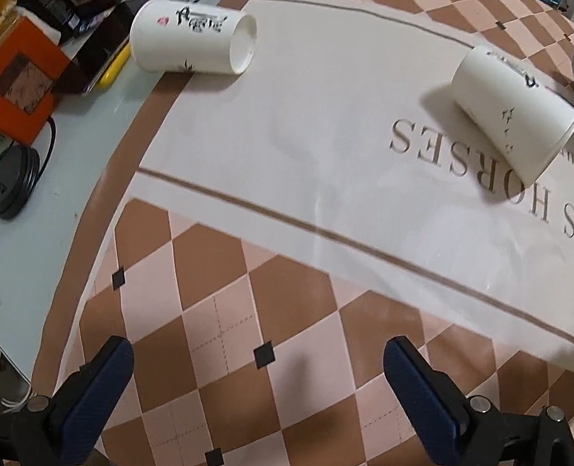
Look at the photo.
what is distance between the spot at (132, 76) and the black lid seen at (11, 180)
6.6 in
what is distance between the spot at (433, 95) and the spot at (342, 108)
3.0 in
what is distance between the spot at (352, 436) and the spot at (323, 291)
3.7 in
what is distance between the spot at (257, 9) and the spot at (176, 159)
7.4 in
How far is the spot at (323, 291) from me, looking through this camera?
7.2 in
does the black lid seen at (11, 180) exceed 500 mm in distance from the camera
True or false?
false
